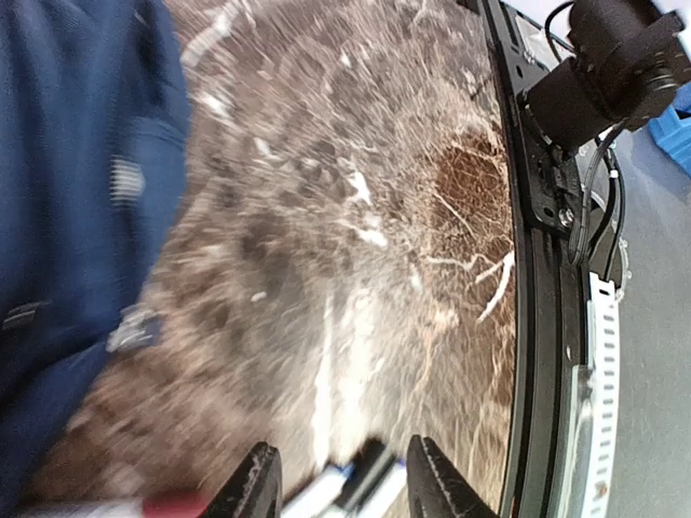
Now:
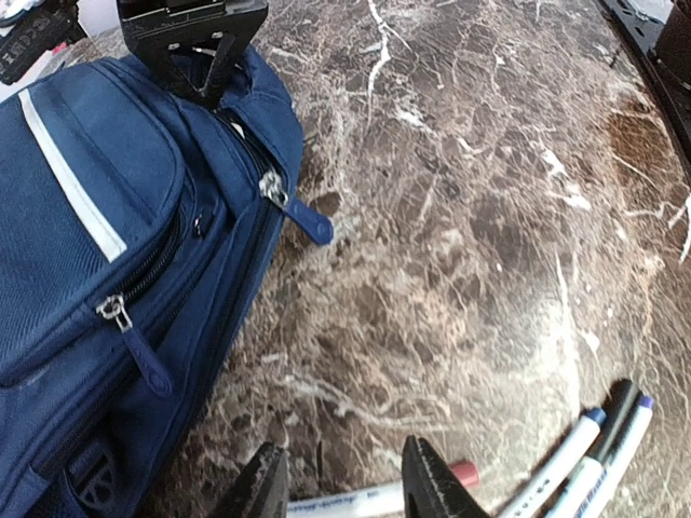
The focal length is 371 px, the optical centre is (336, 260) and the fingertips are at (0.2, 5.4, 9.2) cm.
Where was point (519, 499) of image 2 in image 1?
out of view
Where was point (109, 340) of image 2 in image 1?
out of view
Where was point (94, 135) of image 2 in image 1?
out of view
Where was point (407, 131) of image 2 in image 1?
[201, 117]
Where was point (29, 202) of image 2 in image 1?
out of view
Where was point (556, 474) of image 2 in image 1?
[299, 515]
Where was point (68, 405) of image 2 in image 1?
out of view
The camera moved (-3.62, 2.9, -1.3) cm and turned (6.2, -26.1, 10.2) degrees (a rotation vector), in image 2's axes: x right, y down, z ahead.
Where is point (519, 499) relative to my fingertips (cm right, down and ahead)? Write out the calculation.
In image 1: out of view, so can't triangulate
Depth: about 12.1 cm
Right of the camera: about 7.8 cm
Down from the camera: about 10.1 cm
From the fingertips = (right, down, depth) - fingertips = (7.8, 10.1, 12.1) - (0.2, 5.4, 9.2) = (7.6, 4.7, 2.9) cm
Between the fingers? no
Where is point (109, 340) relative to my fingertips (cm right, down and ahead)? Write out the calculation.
In image 1: out of view, so can't triangulate
Depth: about 12.1 cm
Right of the camera: about -8.6 cm
Down from the camera: about 3.1 cm
From the fingertips = (right, down, depth) - fingertips = (-8.6, 3.1, 12.1) - (0.2, 5.4, 9.2) = (-8.8, -2.3, 2.9) cm
Between the fingers? no
